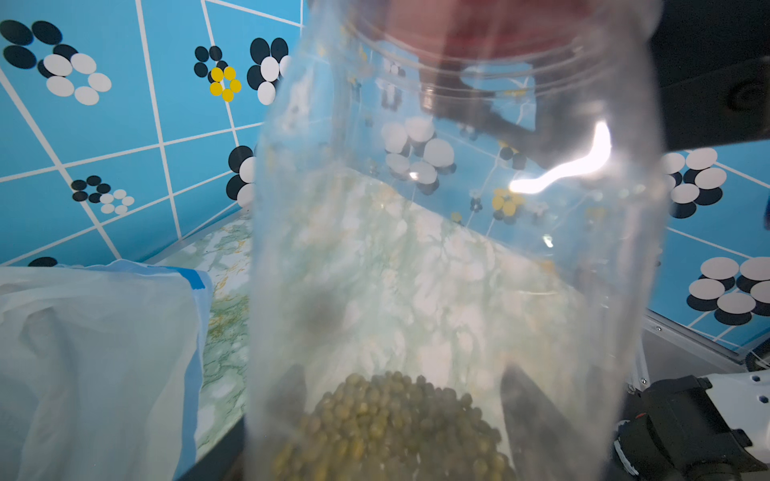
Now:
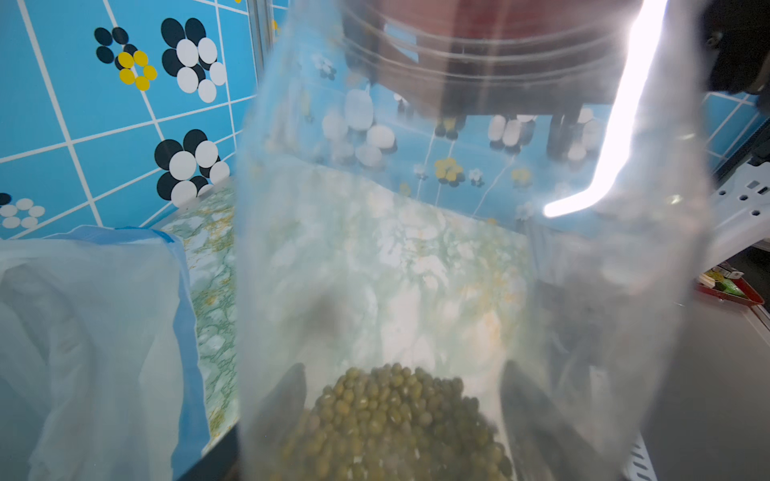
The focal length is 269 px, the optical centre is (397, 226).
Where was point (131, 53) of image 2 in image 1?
[222, 68]
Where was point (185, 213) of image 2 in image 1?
[245, 214]
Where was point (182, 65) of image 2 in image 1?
[263, 80]
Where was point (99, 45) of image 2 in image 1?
[197, 61]
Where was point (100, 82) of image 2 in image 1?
[193, 93]
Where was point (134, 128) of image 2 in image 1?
[215, 134]
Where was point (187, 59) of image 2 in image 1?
[268, 74]
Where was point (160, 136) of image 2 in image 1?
[236, 142]
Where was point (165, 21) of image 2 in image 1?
[255, 40]
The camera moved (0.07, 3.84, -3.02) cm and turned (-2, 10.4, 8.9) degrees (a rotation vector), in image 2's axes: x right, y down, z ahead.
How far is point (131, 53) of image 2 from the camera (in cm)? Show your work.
Same point in image 1: (222, 68)
Lens distortion: small, but non-square pixels can throw off triangulation
Depth by eye ≈ 41.2 cm
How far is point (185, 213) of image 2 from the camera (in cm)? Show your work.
Same point in image 1: (245, 214)
Lens distortion: small
With the camera's turn undone = (245, 214) rotated by (2, -10.4, -8.9) degrees = (172, 233)
Disparity in y = 233 − 213 = 20 px
Pixels from centre = 233 − 226 = 7 px
Depth = (focal length × move down − pixels from centre × move ahead) / disparity = (269 × 3.84 − 7 × (-3.02)) / 20 = (1032.96 − (-21.14)) / 20 = 1054.1 / 20 = 52.7 cm
